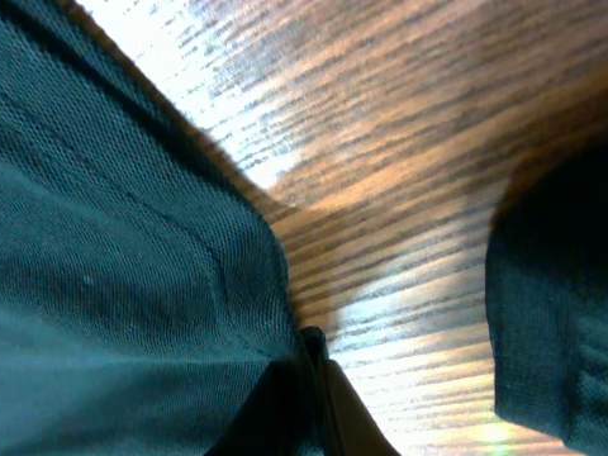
Is the gap between the camera and the spot at pixel (290, 288) smaller than 4.1 cm? Write 1 for yes and 0 for no. -> 0
Which is further into the scene, the spot at pixel (340, 107) or the spot at pixel (213, 388)? -> spot at pixel (213, 388)
Tell which is farther away: the spot at pixel (418, 274) or the spot at pixel (546, 267). -> spot at pixel (418, 274)
Work out how far the spot at pixel (418, 274) is from the spot at pixel (566, 250). I need it in cm. -> 3.1
Is the spot at pixel (243, 133) less than 11 cm from the camera? Write 1 for yes and 0 for no. -> 1
Does the gap between the lens and the spot at pixel (566, 250) exceed 10 cm? Write 1 for yes and 0 for no. -> 0
Distance from the spot at pixel (213, 388) to the spot at pixel (340, 107) (cm)? -> 9.9
Please determine how far apart the spot at pixel (243, 133) and the spot at pixel (290, 288) are. I need it in cm. -> 4.2
